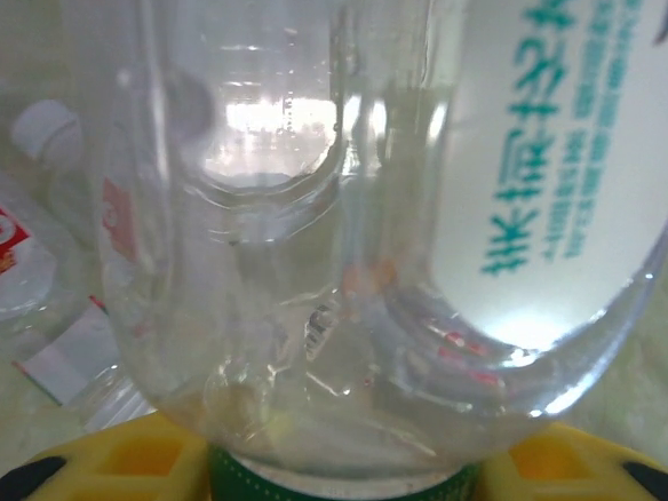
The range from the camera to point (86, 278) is 23.5 cm.
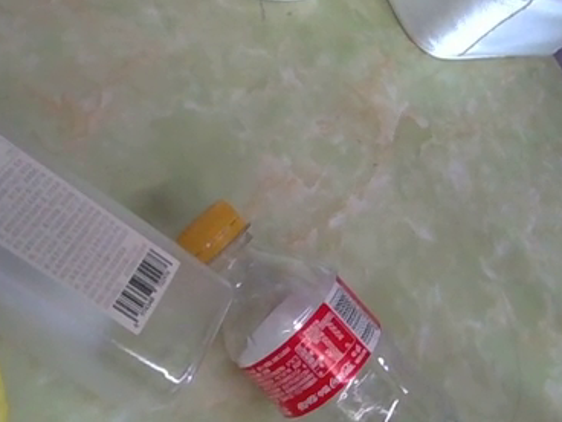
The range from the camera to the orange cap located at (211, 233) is 26.8 cm.
